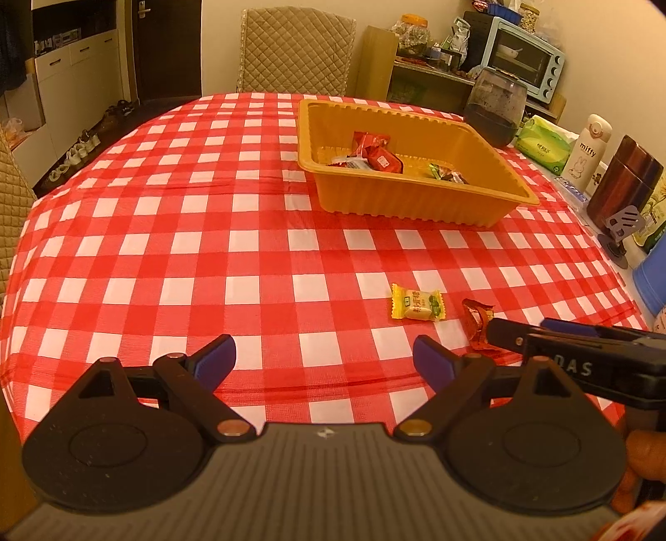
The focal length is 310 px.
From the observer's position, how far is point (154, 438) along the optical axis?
50 millimetres

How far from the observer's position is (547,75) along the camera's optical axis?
0.943 metres

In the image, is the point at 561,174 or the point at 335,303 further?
the point at 561,174

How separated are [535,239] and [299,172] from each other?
32.5 centimetres

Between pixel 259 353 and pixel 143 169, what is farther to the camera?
pixel 143 169

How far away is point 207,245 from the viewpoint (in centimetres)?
26.8

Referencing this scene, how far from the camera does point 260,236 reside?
0.285 m

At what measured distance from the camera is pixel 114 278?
8.97 inches

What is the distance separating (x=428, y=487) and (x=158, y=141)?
0.503 m

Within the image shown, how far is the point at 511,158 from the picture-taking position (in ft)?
1.735

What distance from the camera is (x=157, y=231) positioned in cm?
27.2

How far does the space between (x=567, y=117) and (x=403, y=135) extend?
124.5 cm

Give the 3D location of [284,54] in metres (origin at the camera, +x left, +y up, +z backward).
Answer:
(0.151, 0.778, -0.965)

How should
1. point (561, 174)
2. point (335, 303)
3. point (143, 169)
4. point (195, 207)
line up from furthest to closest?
point (561, 174)
point (143, 169)
point (195, 207)
point (335, 303)

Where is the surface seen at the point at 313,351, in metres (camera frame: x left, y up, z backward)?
(0.008, -0.063, -0.212)

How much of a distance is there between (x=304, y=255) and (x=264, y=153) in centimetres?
19.3

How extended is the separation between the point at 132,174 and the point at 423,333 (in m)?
0.379

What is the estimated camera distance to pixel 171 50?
2144 millimetres

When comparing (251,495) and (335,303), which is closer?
(251,495)

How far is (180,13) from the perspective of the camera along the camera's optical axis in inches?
74.25

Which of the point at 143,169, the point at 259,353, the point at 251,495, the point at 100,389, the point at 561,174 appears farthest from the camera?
the point at 561,174

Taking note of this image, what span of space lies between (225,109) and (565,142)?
73.8 centimetres

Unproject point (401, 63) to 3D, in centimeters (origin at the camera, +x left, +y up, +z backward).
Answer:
(-26.5, 69.0, -89.5)
